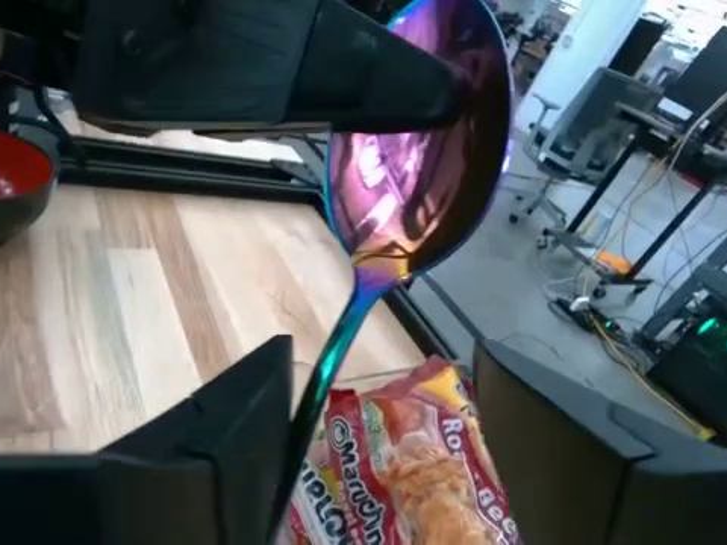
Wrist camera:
Sideways and up-down adjustment to point the claw at the spoon at column 420, row 153?

Right: 0.9 centimeters, then up: 4.2 centimeters

What is the depth gap between the gripper fingertips and the spoon at column 420, row 153, along the approach direction only?

Approx. 2.4 centimeters

